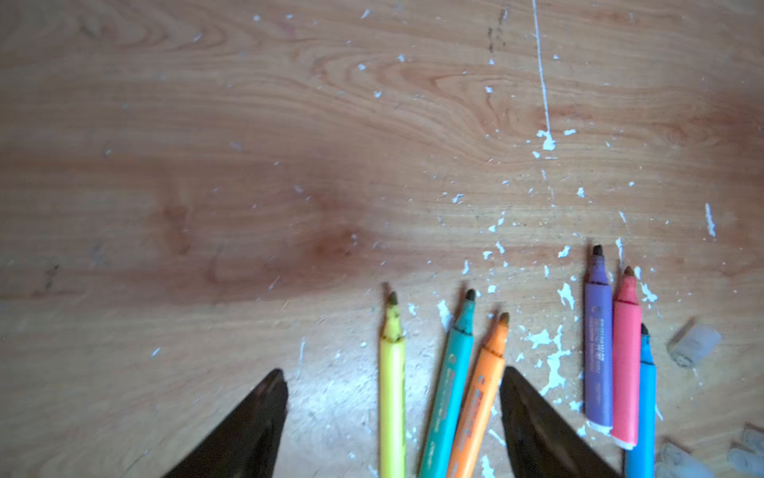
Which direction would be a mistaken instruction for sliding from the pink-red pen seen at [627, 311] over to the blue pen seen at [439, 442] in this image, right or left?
right

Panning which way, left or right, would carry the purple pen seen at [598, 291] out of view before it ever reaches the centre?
left

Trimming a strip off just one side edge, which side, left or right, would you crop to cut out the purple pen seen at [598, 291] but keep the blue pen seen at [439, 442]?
right

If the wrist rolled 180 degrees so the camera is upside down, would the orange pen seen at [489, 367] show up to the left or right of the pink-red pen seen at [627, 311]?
right

